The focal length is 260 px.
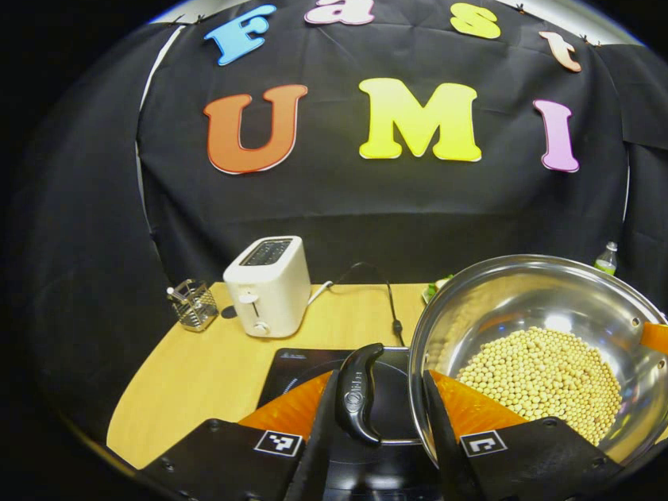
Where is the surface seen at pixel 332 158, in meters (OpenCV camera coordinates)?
(-0.014, -0.281, 0.647)

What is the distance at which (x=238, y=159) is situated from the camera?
0.650 meters

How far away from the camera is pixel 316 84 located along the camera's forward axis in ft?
1.895

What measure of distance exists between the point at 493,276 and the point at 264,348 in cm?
41.6

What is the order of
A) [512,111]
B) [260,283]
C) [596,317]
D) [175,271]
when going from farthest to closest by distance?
[175,271], [512,111], [260,283], [596,317]

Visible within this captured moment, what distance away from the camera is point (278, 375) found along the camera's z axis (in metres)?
0.329

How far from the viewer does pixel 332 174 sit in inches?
25.92

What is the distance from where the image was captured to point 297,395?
0.350ft

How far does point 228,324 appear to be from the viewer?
52.0 centimetres

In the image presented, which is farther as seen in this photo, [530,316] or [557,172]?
[557,172]

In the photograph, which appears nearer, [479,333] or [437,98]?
[479,333]

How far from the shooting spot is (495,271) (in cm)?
18.8

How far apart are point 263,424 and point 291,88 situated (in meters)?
0.789

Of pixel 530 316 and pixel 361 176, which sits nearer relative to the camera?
pixel 530 316

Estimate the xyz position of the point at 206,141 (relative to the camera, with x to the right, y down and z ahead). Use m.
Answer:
(-0.401, -0.366, 0.630)

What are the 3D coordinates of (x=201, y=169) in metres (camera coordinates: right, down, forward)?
(-0.412, -0.274, 0.656)

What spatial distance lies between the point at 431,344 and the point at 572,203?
80.6cm

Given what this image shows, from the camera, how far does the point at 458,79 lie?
52.9 cm

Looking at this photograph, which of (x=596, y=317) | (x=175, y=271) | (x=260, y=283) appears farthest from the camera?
(x=175, y=271)

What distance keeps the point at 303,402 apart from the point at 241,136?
29.31 inches

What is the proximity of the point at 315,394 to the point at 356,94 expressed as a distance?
74.5 centimetres

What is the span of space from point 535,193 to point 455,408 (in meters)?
0.789

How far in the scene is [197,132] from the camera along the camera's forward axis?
24.44 inches
